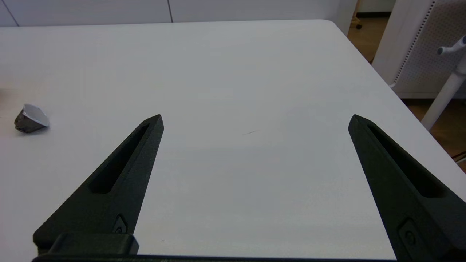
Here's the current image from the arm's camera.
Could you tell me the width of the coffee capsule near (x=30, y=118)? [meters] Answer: around 0.040 meters
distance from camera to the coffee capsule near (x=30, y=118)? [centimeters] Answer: around 33.9 centimeters
